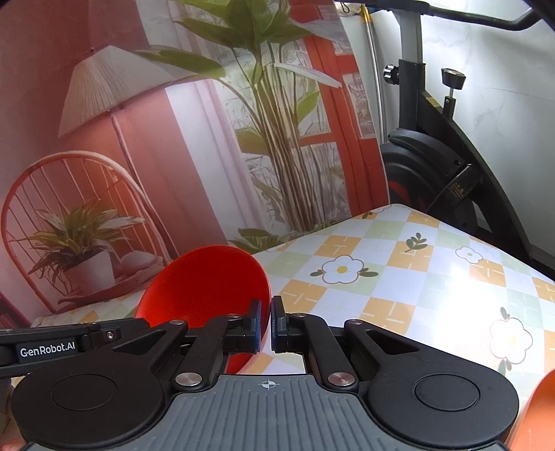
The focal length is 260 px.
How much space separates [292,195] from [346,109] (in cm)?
21.8

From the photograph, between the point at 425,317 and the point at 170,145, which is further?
the point at 170,145

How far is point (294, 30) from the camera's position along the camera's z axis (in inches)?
14.80

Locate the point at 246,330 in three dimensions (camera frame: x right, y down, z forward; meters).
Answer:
(-0.007, 0.033, 0.094)

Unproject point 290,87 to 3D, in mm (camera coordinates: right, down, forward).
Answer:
(48, -294, 428)

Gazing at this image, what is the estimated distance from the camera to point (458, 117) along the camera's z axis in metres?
0.567

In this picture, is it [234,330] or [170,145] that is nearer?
[234,330]

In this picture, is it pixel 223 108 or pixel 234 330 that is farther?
pixel 223 108

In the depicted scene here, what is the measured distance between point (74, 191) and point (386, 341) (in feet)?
1.791

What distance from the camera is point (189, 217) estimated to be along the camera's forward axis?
0.508 m

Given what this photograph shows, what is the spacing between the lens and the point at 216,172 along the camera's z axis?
1.571ft

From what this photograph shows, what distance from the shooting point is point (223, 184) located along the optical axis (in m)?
0.493

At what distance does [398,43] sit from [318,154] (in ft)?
2.052

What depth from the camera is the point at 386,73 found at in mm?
467

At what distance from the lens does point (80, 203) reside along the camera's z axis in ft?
1.376

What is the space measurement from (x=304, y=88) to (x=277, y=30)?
0.134 meters

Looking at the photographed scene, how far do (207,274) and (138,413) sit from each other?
14.7 cm

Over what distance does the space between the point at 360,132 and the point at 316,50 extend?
19.8 centimetres

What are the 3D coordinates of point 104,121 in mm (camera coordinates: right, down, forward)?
(-289, -217, 363)

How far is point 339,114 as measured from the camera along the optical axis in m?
0.470

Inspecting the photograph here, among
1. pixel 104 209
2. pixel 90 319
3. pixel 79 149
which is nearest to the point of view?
pixel 79 149

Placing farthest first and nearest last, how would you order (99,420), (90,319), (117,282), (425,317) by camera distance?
(117,282), (90,319), (425,317), (99,420)

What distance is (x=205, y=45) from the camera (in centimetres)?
36.0
